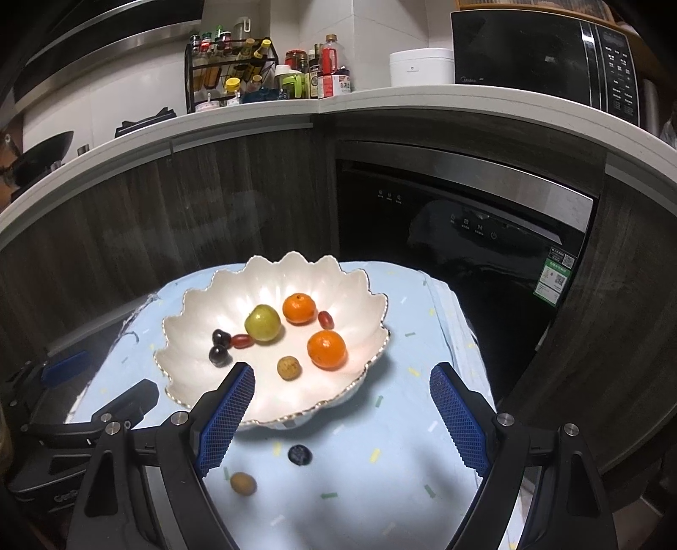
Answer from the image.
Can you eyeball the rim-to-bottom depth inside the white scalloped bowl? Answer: ~6.1 cm
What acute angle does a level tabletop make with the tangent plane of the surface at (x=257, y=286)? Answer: ~48 deg
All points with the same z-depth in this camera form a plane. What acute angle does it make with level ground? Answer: ~57 deg
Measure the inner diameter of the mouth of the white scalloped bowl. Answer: ~27.3 cm
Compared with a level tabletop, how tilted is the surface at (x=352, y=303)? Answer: ~52 deg
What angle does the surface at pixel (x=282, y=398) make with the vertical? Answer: ~83 deg
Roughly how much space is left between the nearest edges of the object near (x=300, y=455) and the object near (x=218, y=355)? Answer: ~14.2 cm
